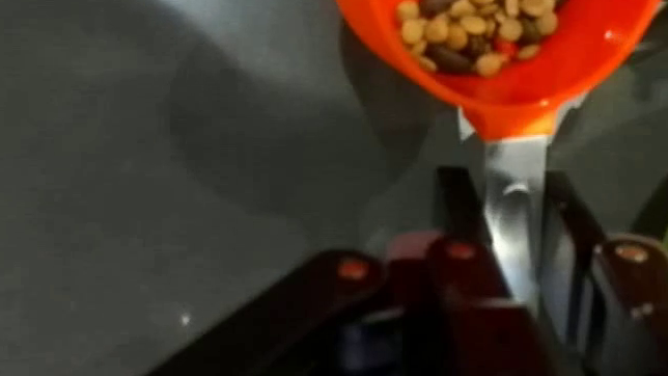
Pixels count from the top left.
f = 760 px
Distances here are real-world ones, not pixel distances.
1. Can you estimate how far the spot at (156,252) is from the spot at (481,0)?
The spot at (156,252) lies at a distance from the spot at (481,0) of about 102 millimeters.
2. Camera-to-spot at (396,109) range?
The depth of the spot at (396,109) is 202 millimeters.
3. The spot at (481,0) is how far from the camera?
Along the camera's viewing axis, the spot at (481,0) is 166 millimeters out.
4. How far is the spot at (590,143) from where the picture was taken?
The estimated depth of the spot at (590,143) from the camera is 209 millimeters.
